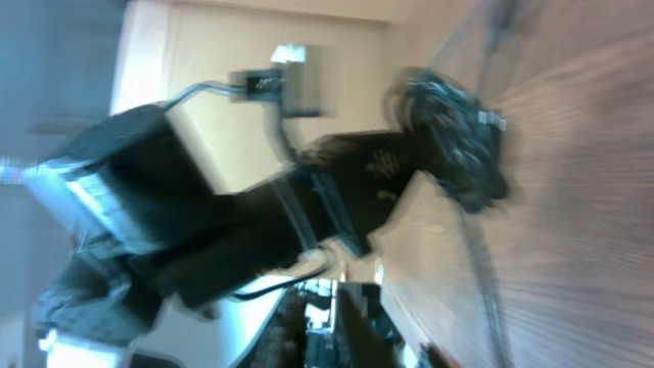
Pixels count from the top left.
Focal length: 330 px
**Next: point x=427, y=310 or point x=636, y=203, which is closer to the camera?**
point x=636, y=203

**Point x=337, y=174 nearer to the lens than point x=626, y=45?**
yes

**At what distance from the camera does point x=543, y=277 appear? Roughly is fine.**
30 centimetres

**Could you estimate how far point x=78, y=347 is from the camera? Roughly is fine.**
21 centimetres

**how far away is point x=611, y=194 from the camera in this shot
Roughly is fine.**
23 centimetres

